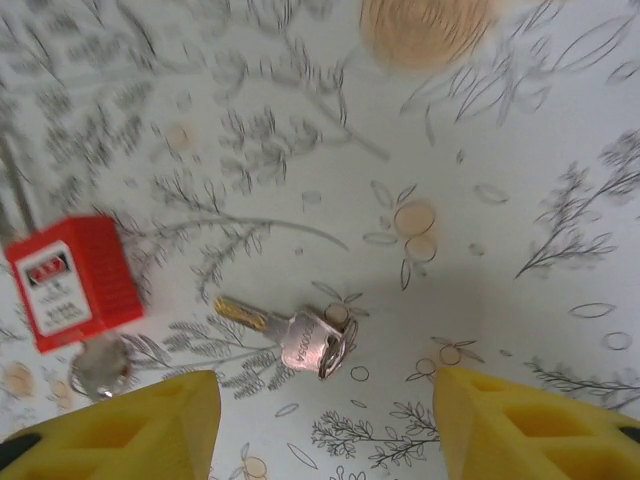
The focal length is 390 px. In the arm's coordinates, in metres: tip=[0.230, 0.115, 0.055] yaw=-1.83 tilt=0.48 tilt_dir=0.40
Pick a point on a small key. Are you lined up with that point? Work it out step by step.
Small key: at (316, 347)
Going straight down, the gripper lands at: (365, 333)
Offset right in the image ≈ -0.018 m
Offset up in the image ≈ -0.007 m
Image right, in the arm's axes = (cos(yaw), sin(yaw)) = (cos(-1.83), sin(-1.83)) = (-0.256, -0.967)
Image up, in the arm's axes = (-sin(yaw), cos(yaw)) = (0.967, -0.256)
Move = offset right · image right + offset up · image up = -0.018 · (-0.256, -0.967) + (-0.007) · (0.967, -0.256) = (-0.002, 0.019) m
Goal = tip + move = (0.230, 0.115) + (-0.002, 0.019) = (0.228, 0.134) m
Length of the move = √((-0.002)² + 0.019²) = 0.019 m
Lined up (within 0.02 m)? 0.019 < 0.02, so yes
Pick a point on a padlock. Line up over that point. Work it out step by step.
Padlock: at (72, 274)
Going straight down, the gripper lands at: (365, 333)
Offset right in the image ≈ -0.105 m
Offset up in the image ≈ 0.021 m
Image right, in the arm's axes = (cos(yaw), sin(yaw)) = (cos(-1.83), sin(-1.83)) = (-0.256, -0.967)
Image up, in the arm's axes = (-sin(yaw), cos(yaw)) = (0.967, -0.256)
Move = offset right · image right + offset up · image up = -0.105 · (-0.256, -0.967) + 0.021 · (0.967, -0.256) = (0.047, 0.096) m
Goal = tip + move = (0.230, 0.115) + (0.047, 0.096) = (0.277, 0.211) m
Length of the move = √(0.047² + 0.096²) = 0.107 m
Lined up to begin with (within 0.02 m)? 0.107 ≥ 0.02, so no
